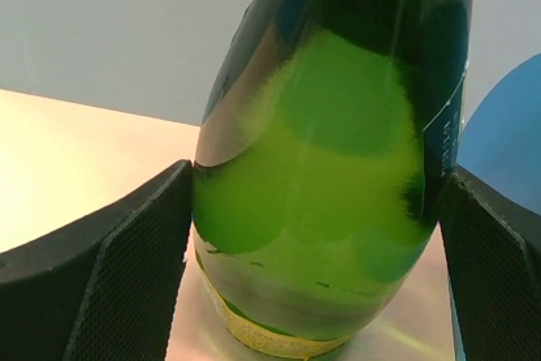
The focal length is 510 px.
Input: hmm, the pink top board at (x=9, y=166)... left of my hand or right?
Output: left
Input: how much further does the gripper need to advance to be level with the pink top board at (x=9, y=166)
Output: 3cm
